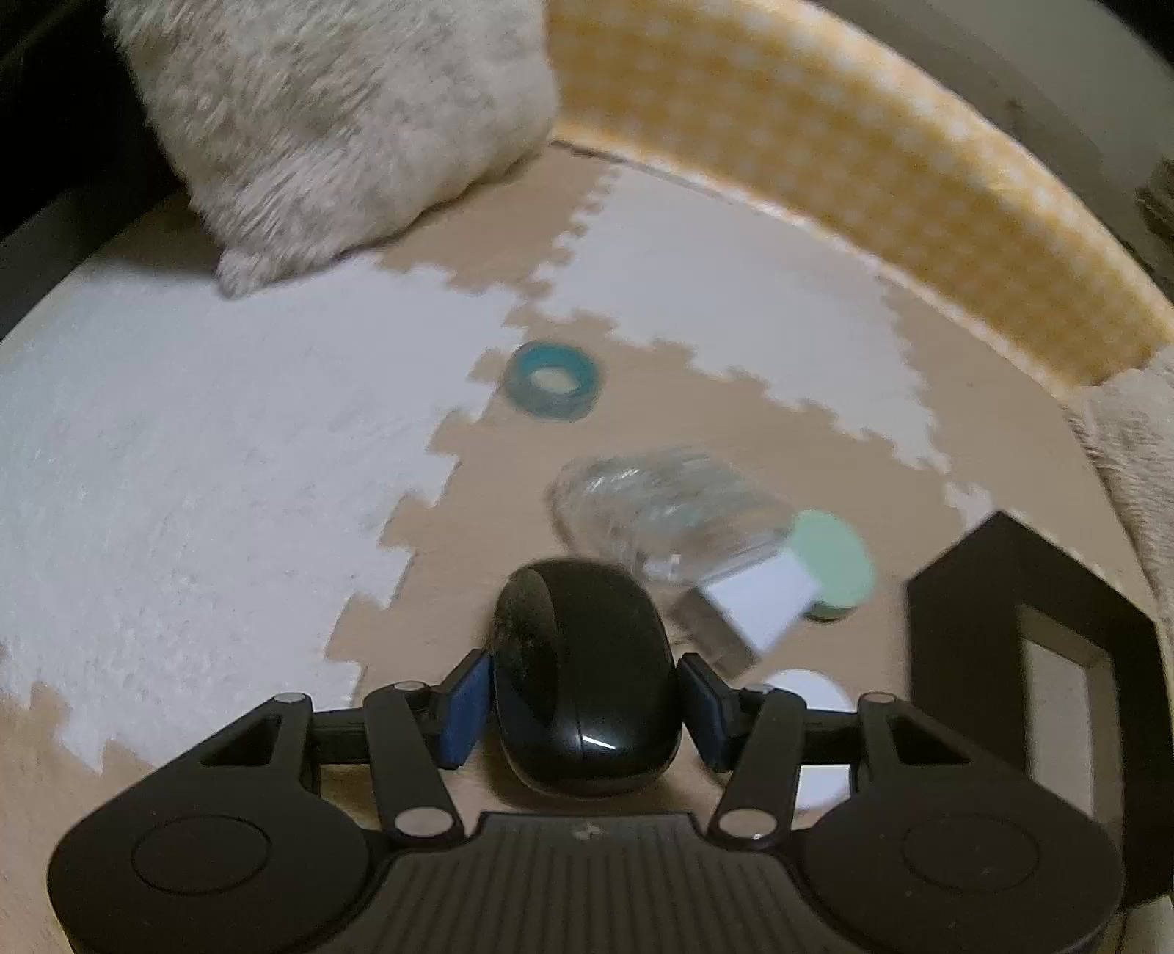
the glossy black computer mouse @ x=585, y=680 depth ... 5.1in
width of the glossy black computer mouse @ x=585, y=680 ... 1.9in
